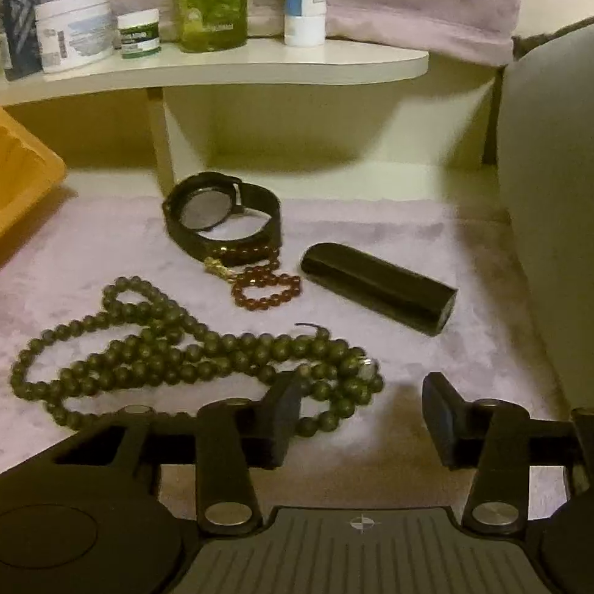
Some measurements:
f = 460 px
Question: To get the cloth located at 57,278 more centred, should the arm rotate the camera a bit left?
Answer: yes

Question: To swap the black tube and the green beads located at 191,362, which way should someone at the camera slide the green beads located at 191,362, left or right?
Answer: right

Question: If someone at the camera is told to take the rightmost of the two, which do they pick, the green beads located at 191,362 or the black tube?
Answer: the black tube

Question: To keep a napkin apart from the cloth located at 57,278, which side of the photo, left or right, should it be placed on?
Answer: right

